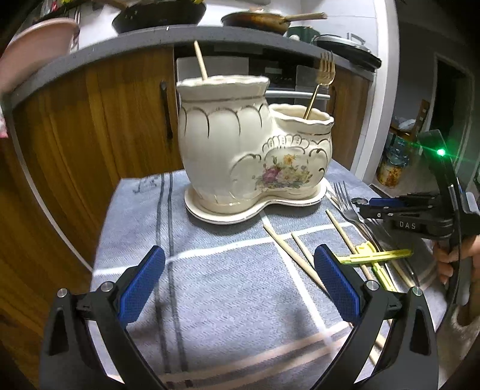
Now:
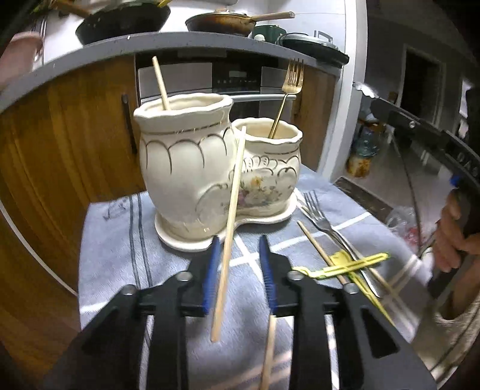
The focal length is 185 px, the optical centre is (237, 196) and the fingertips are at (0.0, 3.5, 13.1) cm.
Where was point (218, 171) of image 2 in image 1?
[253, 141]
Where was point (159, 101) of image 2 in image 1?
[201, 80]
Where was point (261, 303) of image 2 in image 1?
[282, 283]
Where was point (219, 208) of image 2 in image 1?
[251, 180]
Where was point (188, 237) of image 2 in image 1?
[217, 211]
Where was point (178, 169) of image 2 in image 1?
[215, 134]
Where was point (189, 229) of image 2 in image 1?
[219, 202]
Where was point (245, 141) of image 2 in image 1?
[279, 120]
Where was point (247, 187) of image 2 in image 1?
[279, 164]
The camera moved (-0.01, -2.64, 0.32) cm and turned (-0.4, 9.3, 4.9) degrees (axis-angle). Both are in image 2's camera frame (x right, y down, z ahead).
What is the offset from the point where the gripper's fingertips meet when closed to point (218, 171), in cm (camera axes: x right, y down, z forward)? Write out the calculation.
Match in image 1: (253, 141)
Lens distortion: small
With the camera's turn undone = (253, 141) rotated by (0.4, -9.3, -4.9) degrees = (218, 140)
Disparity in y = 140 − 171 = -31 px
Pixels from centre = 140 − 196 = -56 px
Depth = (focal length × move down − pixels from centre × move ahead) ÷ disparity = (185 × (-2.64) − (-56) × 0.32) ÷ (-31) = (-488.4 − (-17.92)) ÷ (-31) = -470.48 ÷ (-31) = 15.2 cm
Right of the camera = (x − centre x) × depth ÷ focal length = (218 − 237) × 15.2 ÷ 185 = -1.6 cm
Down from the camera = (y − centre y) × depth ÷ focal length = (171 − 196) × 15.2 ÷ 185 = -2.1 cm
From the fingertips = (right, down, depth) − fingertips = (-1.6, -2.1, 15.2) − (0.0, 3.5, 13.1) = (-1.6, -5.6, 2.1) cm
If I closed now, would that point be between the fingertips? no
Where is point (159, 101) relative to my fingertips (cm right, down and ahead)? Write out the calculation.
Match in image 1: (201, 80)
Lens distortion: too large to triangulate
Depth ≈ 15.2 cm
Right of the camera ≈ -7.6 cm
Down from the camera ≈ -9.3 cm
From the fingertips = (right, down, depth) − fingertips = (-7.6, -9.3, 15.2) − (0.0, 3.5, 13.1) = (-7.6, -12.8, 2.1) cm
If I closed now, would that point be between the fingertips? no
